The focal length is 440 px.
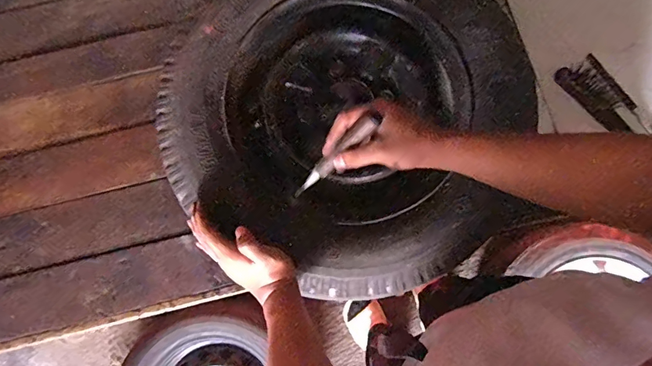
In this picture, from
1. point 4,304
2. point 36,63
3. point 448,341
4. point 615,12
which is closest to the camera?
point 448,341

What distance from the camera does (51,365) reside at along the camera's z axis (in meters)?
1.350

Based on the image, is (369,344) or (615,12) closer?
(615,12)

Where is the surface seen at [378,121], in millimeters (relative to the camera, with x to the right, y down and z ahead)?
(55, -64, 463)

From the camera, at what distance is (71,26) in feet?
2.554

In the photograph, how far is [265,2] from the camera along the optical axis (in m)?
0.619

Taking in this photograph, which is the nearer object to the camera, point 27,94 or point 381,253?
point 381,253

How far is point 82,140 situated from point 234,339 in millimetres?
662

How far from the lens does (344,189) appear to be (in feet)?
1.906

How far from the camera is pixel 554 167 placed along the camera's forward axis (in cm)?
41.9

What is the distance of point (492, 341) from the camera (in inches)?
13.66

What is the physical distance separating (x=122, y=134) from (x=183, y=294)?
286mm

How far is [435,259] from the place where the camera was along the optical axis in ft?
1.855

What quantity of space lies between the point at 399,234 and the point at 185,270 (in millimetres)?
346

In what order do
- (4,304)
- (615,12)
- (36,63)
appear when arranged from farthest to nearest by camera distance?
(615,12) > (36,63) > (4,304)

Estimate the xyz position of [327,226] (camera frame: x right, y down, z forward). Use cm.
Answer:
(0.2, 5.7, 57.1)

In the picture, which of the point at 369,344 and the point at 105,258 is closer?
the point at 105,258

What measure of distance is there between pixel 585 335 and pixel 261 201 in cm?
38.9

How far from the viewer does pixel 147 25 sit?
785mm

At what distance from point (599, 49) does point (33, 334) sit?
42.81 inches

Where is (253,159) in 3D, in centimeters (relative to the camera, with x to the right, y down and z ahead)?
(-9.6, -3.1, 58.2)

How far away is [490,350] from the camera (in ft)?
1.100

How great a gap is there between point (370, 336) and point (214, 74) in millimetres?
877
